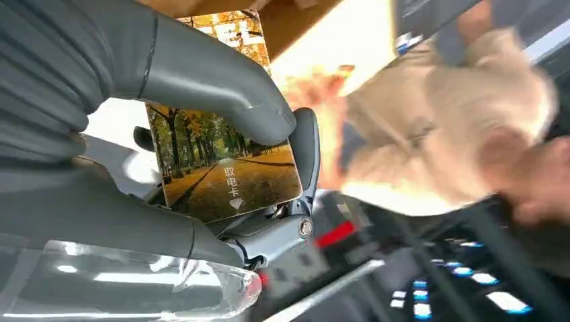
Check the photo: how much farther is point column 309, row 88 than point column 320, row 31? Approx. 0.099m
I'd like the distance from the camera to point column 286, row 83. Approx. 0.480m
Tell me the distance between point column 320, row 31 and point column 286, row 83. Approx. 0.102m
